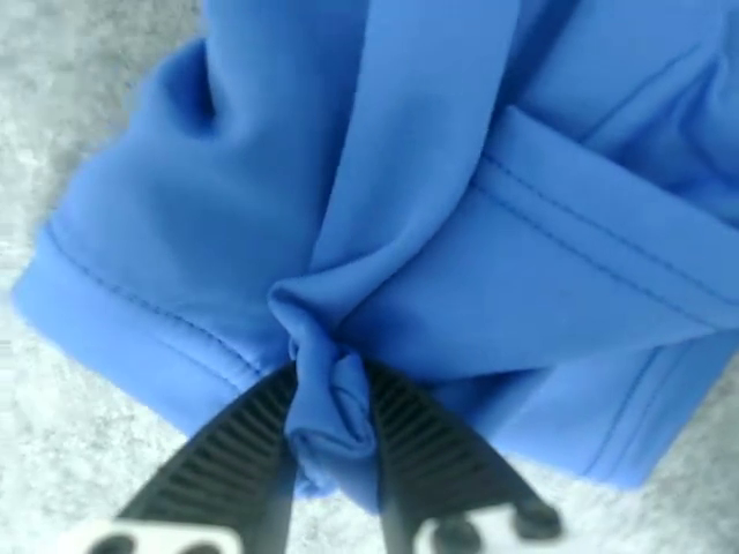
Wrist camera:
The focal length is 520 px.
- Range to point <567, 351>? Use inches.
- 4.8 inches
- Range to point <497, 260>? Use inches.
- 4.7 inches
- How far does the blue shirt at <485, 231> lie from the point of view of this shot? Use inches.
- 4.7 inches
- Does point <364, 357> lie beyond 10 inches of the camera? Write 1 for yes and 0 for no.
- 0
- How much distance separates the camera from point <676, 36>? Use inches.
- 4.4 inches
